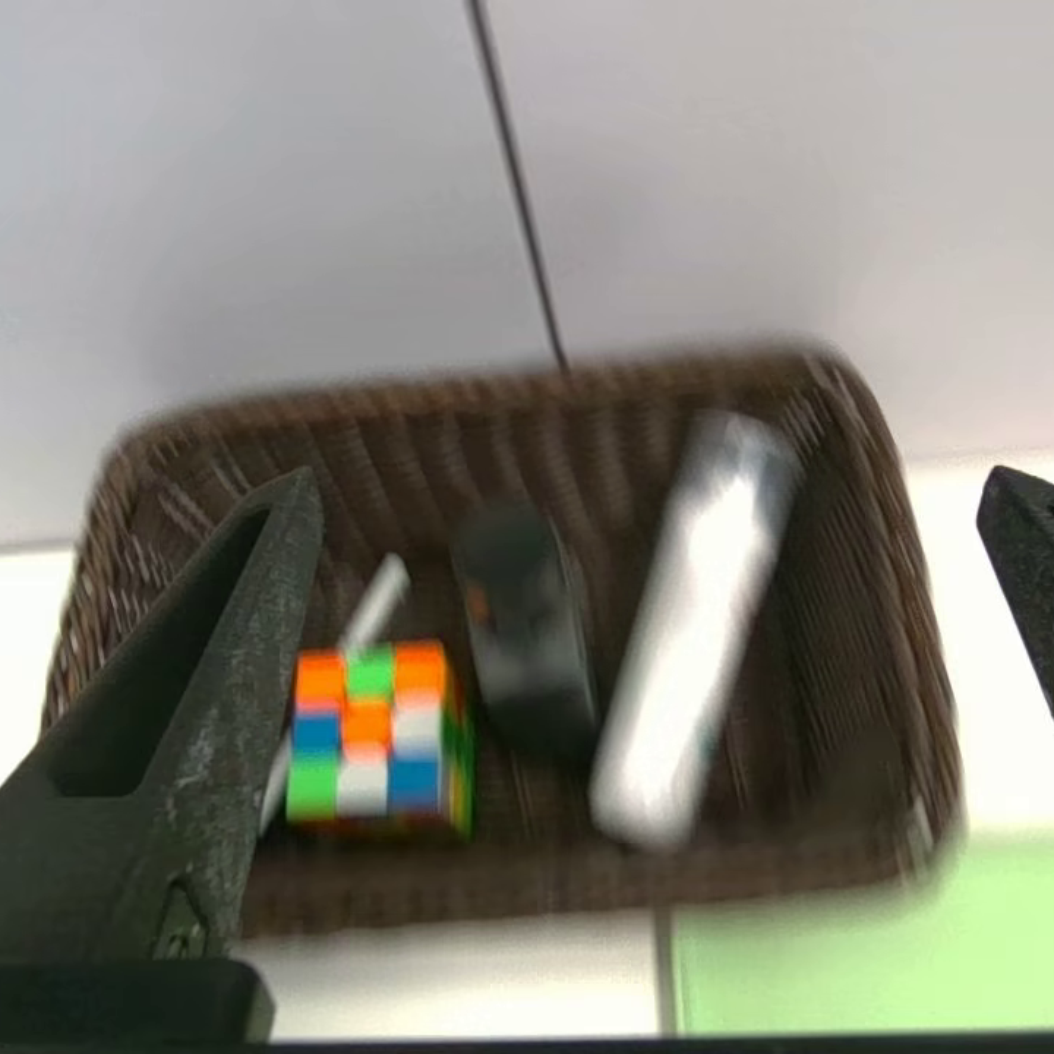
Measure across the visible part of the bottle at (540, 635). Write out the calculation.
Real size: about 3.8 cm
Opposite edges: (471, 649), (583, 627)
Apparent size = sqrt((583 - 471)^2 + (649 - 627)^2) = 114 px
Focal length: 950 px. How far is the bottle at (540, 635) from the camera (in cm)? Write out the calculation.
Depth = focal length * real size / apparent size = 950 * 3.8 / 114 = 31.7 cm
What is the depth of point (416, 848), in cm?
36.2
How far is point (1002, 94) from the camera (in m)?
0.28
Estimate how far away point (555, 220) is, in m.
0.31
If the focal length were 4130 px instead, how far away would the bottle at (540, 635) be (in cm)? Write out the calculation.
Depth = focal length * real size / apparent size = 4130 * 3.8 / 114 = 137.7 cm
